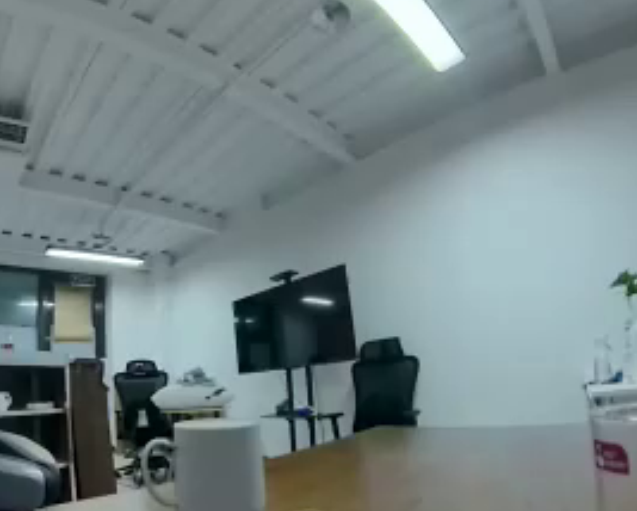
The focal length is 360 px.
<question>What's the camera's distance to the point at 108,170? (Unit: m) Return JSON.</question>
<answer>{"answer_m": 3.238}</answer>
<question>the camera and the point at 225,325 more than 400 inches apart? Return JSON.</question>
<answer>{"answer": false}</answer>
